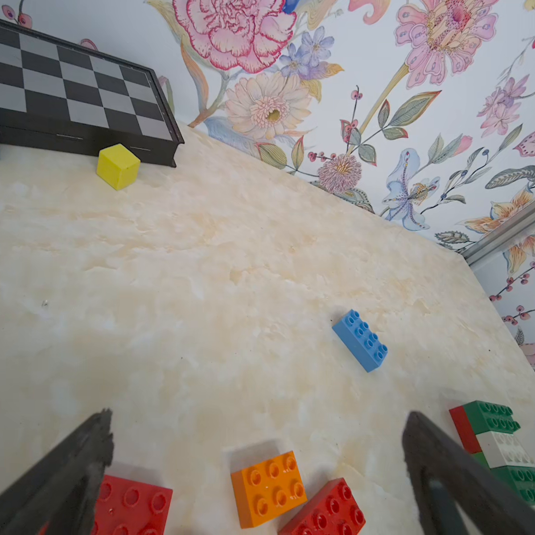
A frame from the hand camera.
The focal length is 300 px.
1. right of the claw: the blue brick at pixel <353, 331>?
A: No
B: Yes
B
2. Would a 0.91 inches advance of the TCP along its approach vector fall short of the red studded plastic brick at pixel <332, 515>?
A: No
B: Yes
B
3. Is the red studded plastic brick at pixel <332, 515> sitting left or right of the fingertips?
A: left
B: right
B
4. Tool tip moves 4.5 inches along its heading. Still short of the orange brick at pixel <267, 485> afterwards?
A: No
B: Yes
A
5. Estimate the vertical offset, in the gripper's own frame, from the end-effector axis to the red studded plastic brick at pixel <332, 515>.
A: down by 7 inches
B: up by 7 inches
A
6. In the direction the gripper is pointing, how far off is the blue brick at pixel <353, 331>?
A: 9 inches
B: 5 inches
A
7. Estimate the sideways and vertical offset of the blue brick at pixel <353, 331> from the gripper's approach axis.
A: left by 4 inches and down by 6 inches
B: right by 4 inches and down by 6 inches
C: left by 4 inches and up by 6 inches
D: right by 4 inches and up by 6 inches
B
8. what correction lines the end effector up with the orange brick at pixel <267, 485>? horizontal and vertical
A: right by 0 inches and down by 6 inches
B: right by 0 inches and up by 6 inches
A
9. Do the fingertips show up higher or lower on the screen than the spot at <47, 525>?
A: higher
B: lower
A
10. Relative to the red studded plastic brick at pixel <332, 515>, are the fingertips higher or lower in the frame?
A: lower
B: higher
B
